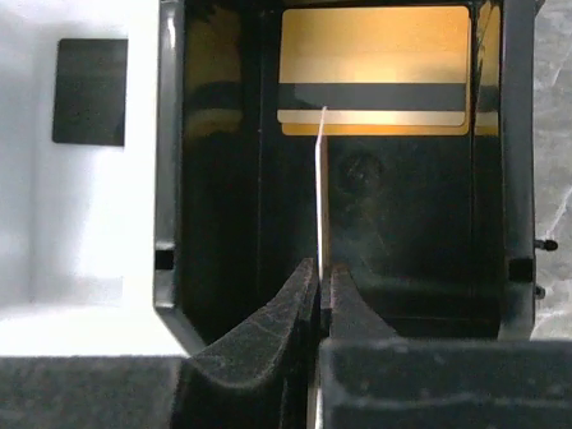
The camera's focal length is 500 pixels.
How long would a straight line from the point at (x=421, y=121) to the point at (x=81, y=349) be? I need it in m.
0.172 meters

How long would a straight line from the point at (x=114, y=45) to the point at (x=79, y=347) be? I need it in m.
0.146 meters

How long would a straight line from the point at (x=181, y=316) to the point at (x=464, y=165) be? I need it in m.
0.131 meters

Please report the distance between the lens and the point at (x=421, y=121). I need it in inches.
8.3 inches

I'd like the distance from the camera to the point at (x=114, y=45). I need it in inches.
10.2 inches

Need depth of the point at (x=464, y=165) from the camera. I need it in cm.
21.2 centimeters

